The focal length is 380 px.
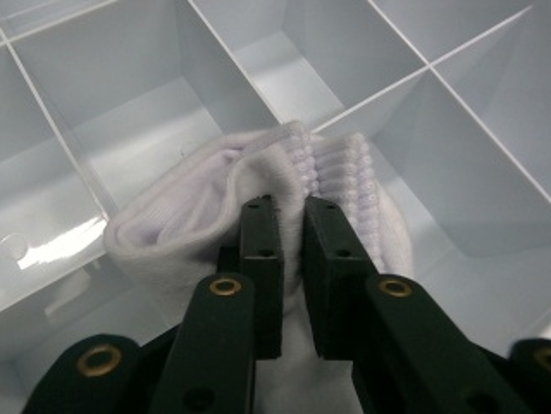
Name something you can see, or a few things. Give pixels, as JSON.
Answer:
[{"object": "white ribbed sock", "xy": [179, 225]}]

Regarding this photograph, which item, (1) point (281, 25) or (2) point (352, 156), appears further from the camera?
(1) point (281, 25)

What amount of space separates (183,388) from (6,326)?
168 mm

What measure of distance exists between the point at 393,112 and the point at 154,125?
0.180 metres

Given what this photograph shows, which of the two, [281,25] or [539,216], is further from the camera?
[281,25]

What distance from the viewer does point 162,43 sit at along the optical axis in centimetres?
26.1

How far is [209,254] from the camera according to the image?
114 millimetres

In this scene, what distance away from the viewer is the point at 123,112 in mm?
282

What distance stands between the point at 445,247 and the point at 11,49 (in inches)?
12.41

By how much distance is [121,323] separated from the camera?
23.2 cm

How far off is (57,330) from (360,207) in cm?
19.8

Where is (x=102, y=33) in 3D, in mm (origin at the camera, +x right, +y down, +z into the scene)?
(-107, -107, 224)

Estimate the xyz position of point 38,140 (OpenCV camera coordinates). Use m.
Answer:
(-0.173, -0.048, 0.261)

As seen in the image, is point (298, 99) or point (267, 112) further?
point (298, 99)

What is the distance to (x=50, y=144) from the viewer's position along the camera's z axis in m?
0.267

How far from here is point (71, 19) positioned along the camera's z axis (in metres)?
0.204

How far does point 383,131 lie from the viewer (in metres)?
0.299

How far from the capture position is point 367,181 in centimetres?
13.3
